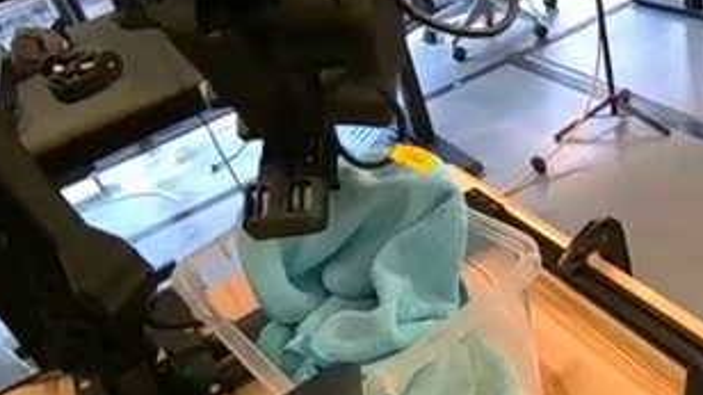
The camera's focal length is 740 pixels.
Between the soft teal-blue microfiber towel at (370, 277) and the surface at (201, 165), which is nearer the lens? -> soft teal-blue microfiber towel at (370, 277)
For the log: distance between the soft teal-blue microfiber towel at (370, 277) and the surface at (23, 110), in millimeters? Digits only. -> 804
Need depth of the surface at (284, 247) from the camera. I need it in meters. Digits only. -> 0.514
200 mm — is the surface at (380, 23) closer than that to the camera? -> No.
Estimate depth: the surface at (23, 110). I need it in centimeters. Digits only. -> 113.4
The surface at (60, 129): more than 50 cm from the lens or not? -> Yes.
